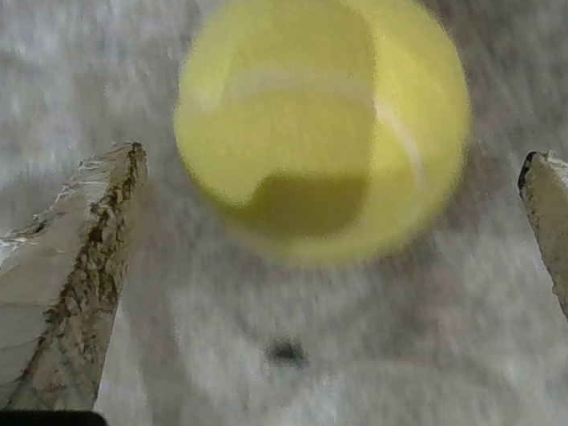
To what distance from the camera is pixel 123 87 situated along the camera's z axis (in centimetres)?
16.0

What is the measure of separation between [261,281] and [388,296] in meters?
0.045

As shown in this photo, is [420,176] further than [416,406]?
No

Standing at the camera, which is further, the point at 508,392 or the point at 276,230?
the point at 508,392

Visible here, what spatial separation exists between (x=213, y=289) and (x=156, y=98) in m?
0.073

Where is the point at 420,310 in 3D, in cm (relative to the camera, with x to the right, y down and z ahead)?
(4.8, 3.4, 18.3)

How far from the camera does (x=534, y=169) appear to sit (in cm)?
12.6

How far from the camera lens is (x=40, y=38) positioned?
156 mm

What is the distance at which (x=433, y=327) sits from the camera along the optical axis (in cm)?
18.5

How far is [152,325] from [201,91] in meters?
0.129

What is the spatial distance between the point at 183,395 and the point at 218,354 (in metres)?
0.030

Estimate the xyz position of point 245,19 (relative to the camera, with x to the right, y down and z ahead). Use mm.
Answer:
(-7, -36, 95)

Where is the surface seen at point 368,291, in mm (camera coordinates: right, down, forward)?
(30, 27, 182)

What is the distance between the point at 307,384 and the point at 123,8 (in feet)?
0.496

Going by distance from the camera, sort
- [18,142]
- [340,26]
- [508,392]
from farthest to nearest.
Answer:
[508,392]
[18,142]
[340,26]

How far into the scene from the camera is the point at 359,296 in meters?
0.183

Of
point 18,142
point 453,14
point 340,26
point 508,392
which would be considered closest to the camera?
point 340,26

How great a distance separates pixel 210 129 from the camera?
0.333ft

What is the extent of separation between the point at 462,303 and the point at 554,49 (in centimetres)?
8.7

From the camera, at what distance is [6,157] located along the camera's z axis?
0.178 metres

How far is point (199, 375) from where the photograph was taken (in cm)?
21.3

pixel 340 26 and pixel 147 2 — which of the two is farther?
pixel 147 2

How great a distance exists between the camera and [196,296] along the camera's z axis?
0.194 m
